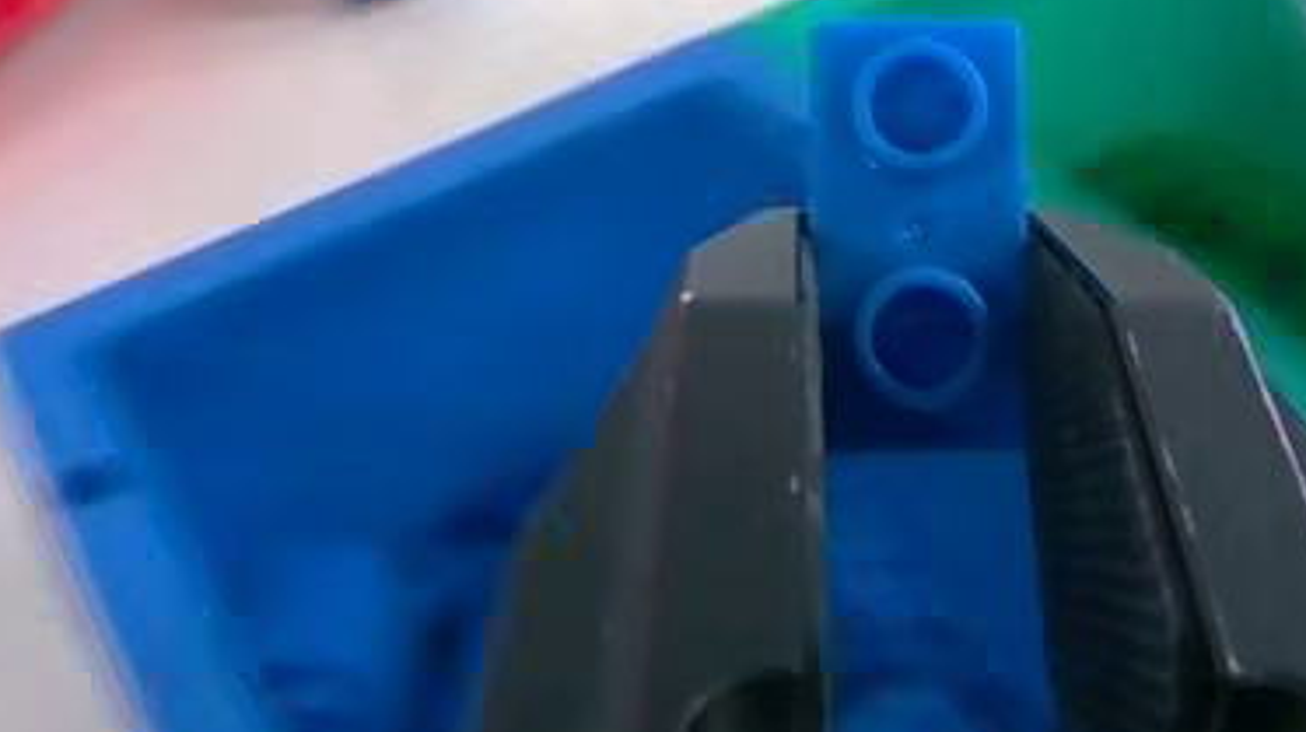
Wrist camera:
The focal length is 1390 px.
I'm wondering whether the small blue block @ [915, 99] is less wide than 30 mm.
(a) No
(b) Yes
(b) Yes
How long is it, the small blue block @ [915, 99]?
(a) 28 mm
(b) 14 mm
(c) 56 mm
(a) 28 mm
